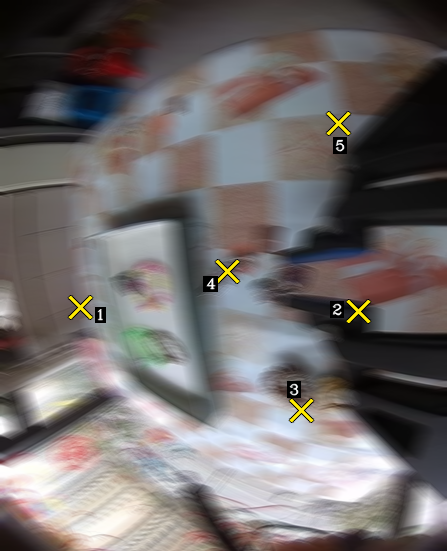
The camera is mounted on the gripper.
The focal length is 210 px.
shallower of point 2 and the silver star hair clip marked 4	point 2
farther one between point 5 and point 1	point 1
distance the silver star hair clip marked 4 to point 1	155 cm
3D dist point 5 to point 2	16 cm
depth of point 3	21 cm
